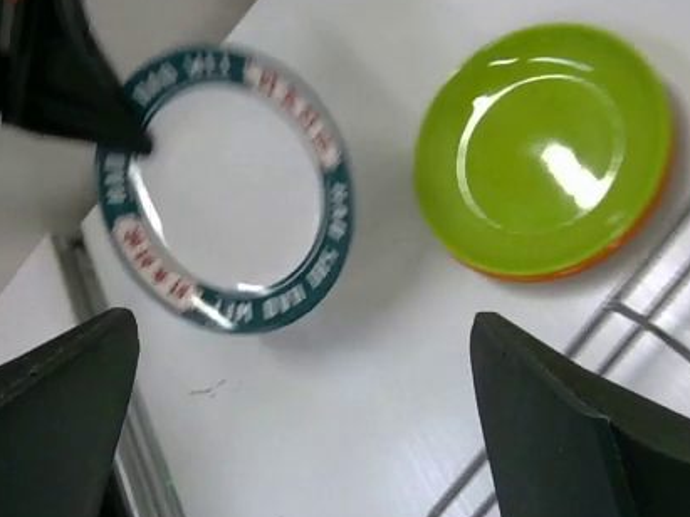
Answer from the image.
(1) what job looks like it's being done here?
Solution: it looks like plates are being picked up and moved, maybe to or from the wire rack.
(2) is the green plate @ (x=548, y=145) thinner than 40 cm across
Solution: Yes
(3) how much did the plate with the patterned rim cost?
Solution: can't tell from the photo
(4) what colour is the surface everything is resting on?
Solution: white
